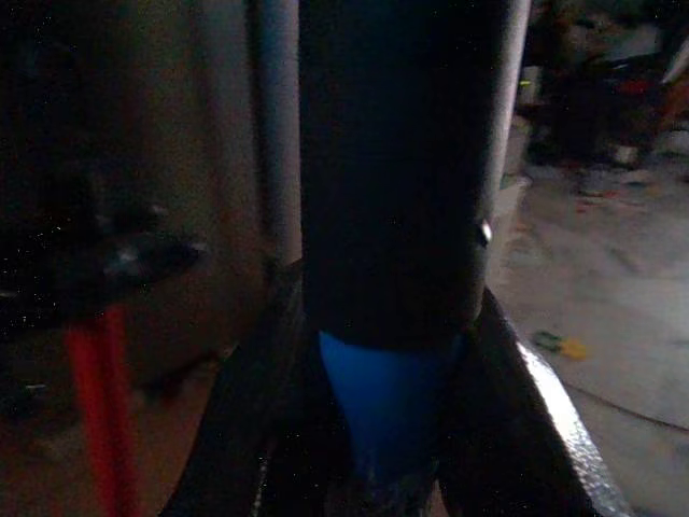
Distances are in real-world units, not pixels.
The distance of the point at (324, 427) from the point at (348, 461) is about 0.9 cm.
The direct distance between the point at (359, 285) and the point at (478, 386) works out to 2.4 cm.
The point at (406, 495) has a depth from the camera of 7.1 cm.
The photo places the point at (324, 427) at a depth of 6.2 cm.
The segment joining the point at (434, 417) and the point at (406, 495) has a length of 1.6 cm.
In camera coordinates, the point at (434, 417) has a depth of 6.6 cm.
